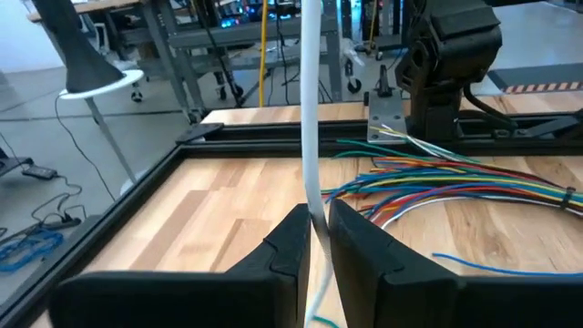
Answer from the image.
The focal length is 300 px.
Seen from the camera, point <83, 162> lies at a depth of 221.1 cm.
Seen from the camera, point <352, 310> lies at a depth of 7.9 cm.
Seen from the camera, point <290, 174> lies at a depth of 38.4 cm.
